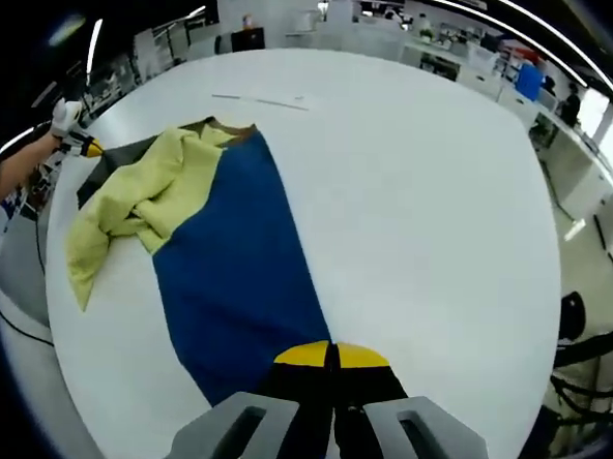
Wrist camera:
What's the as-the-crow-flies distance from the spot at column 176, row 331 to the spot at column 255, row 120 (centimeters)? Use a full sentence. The direct distance between the spot at column 176, row 331 and the spot at column 255, row 120 works out to 30.6 cm.
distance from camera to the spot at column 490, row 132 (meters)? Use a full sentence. The depth of the spot at column 490, row 132 is 0.298 m.
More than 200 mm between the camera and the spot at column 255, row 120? Yes
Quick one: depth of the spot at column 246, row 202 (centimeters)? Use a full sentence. Looking through the camera, the spot at column 246, row 202 is about 19.6 cm away.
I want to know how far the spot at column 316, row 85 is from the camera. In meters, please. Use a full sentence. The estimated depth of the spot at column 316, row 85 from the camera is 0.399 m.
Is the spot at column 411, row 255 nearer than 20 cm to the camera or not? Yes
